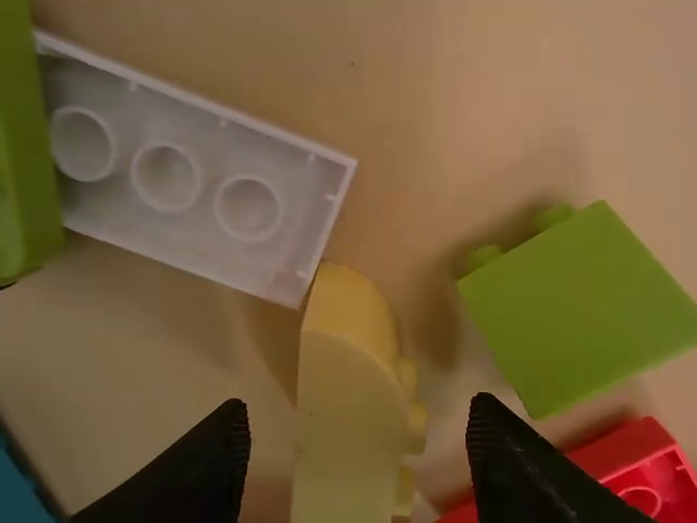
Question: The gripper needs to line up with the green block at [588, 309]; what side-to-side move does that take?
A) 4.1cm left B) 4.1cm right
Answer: B

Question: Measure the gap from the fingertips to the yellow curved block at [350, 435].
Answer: 2.0cm.

